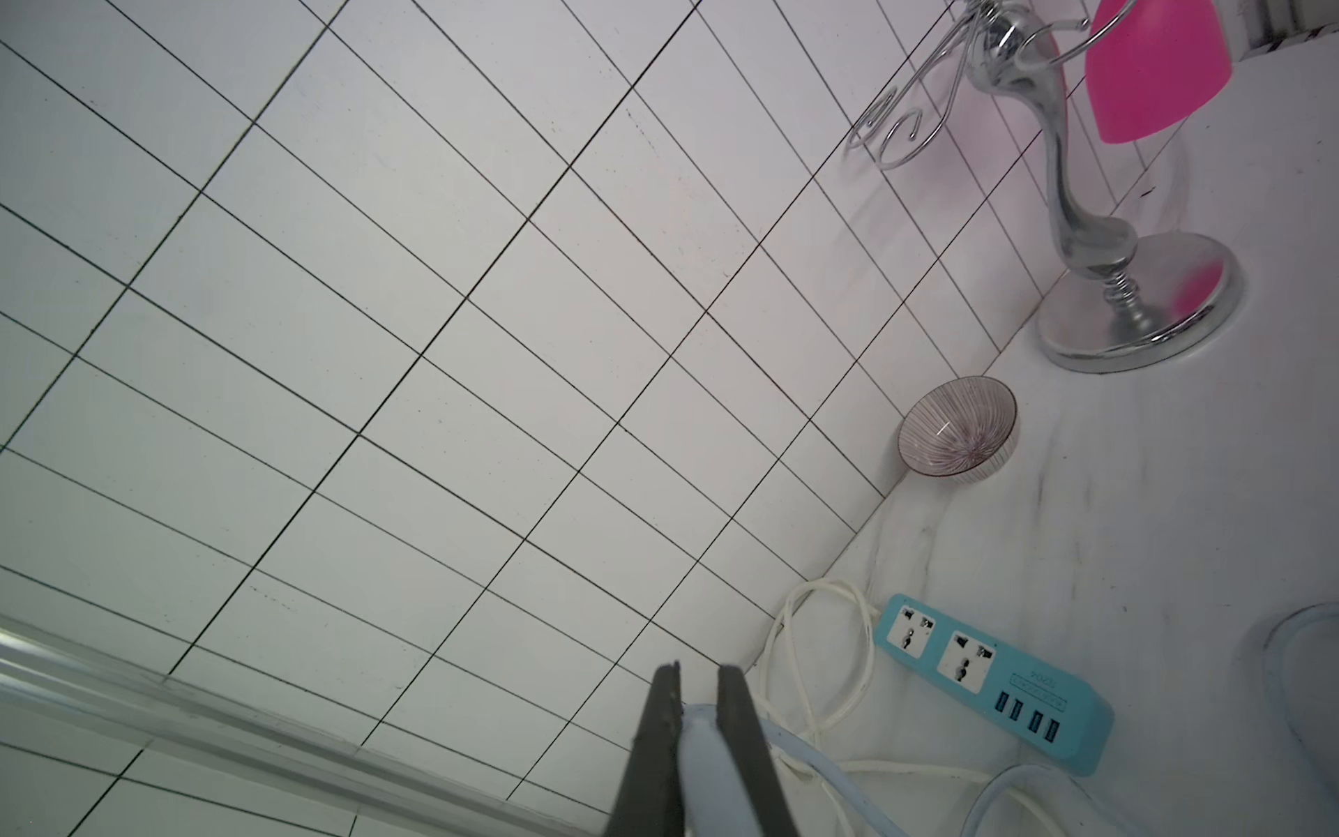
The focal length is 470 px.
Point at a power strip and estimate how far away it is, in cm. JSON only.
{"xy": [1020, 692], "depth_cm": 31.1}
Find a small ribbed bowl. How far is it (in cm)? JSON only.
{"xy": [959, 428], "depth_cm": 48.2}
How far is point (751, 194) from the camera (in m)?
0.420
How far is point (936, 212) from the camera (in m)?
0.476
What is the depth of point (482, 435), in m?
0.406
